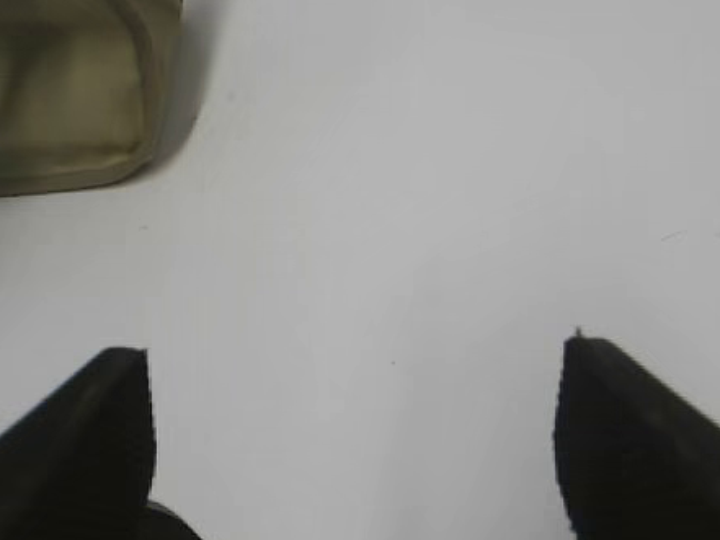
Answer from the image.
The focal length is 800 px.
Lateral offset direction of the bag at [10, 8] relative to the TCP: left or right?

Going by the photo, left.

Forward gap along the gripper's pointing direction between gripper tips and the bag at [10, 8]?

About 11.3 in along the axis.

